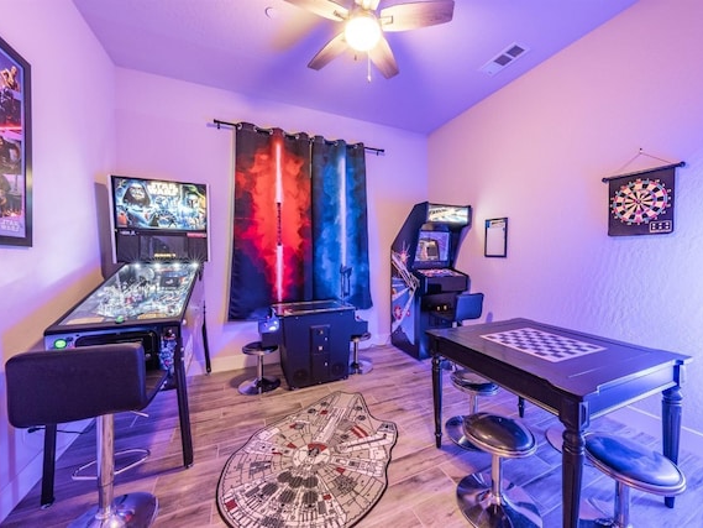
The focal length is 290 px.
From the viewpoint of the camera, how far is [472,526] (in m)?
1.31

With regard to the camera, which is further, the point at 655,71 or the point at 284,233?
the point at 284,233

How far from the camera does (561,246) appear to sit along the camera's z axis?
2.45 meters

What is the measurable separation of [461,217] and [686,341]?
206 cm

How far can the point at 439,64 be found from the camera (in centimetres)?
257

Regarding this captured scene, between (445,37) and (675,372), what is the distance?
2.62m

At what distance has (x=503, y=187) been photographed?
299cm

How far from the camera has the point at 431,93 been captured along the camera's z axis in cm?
304

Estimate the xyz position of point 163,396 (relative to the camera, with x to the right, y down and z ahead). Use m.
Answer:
(-1.69, 1.20, 2.68)

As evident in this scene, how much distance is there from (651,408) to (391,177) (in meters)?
3.36

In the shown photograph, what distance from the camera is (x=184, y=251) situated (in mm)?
2586

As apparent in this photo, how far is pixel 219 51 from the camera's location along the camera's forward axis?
2.49 m

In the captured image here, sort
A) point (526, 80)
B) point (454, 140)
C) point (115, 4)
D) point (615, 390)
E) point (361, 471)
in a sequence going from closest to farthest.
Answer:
1. point (615, 390)
2. point (361, 471)
3. point (115, 4)
4. point (526, 80)
5. point (454, 140)

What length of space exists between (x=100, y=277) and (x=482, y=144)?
3.98 meters

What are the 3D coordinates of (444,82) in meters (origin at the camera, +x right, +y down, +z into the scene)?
(0.94, -1.83, 2.84)

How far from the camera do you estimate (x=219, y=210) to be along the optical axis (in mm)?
3101

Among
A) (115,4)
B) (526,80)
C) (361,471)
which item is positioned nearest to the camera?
(361,471)

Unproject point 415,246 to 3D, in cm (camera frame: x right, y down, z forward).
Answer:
(76, -20, 331)

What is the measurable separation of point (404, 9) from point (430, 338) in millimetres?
2017

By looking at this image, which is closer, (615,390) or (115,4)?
(615,390)

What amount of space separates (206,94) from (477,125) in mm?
2980

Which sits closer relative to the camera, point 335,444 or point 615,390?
point 615,390

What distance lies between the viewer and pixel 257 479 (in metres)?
1.63
